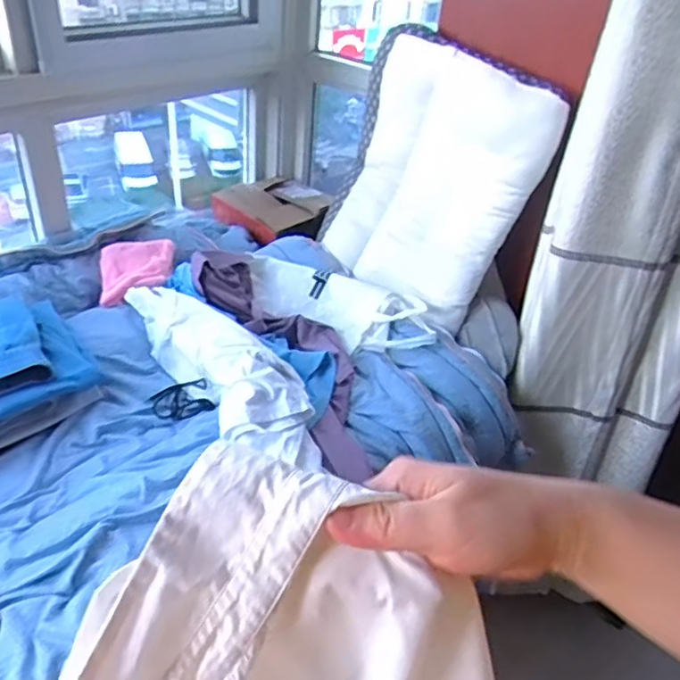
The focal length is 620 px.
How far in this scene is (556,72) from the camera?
112.9cm

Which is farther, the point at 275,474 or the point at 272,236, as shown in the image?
the point at 272,236

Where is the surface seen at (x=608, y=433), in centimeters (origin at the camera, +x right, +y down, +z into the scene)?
(58.0, 20.2, 134.6)

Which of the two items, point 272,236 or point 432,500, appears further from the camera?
point 272,236

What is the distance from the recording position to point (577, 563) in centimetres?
30.7

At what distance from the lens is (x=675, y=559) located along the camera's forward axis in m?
0.293

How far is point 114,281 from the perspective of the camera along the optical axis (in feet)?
4.198

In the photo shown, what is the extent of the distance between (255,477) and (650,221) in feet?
3.366

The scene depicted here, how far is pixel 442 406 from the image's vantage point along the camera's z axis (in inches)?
45.28

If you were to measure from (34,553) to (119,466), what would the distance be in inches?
7.16

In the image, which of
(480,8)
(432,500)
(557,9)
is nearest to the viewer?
(432,500)

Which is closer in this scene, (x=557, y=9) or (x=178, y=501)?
(x=178, y=501)

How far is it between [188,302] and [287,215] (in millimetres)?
465

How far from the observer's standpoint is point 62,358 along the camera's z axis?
3.317ft

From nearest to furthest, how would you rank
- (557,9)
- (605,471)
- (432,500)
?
(432,500) → (557,9) → (605,471)

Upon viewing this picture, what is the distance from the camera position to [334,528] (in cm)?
28.7

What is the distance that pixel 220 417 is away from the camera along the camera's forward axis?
0.996 meters

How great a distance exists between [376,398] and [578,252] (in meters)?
0.457

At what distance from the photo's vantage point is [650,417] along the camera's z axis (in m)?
1.325

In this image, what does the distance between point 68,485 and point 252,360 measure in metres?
0.332

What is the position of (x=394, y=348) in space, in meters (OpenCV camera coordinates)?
(0.108, 0.017, 1.224)

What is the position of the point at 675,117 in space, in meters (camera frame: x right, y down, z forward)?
(0.526, -0.350, 0.977)

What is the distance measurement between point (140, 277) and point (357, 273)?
1.529 ft
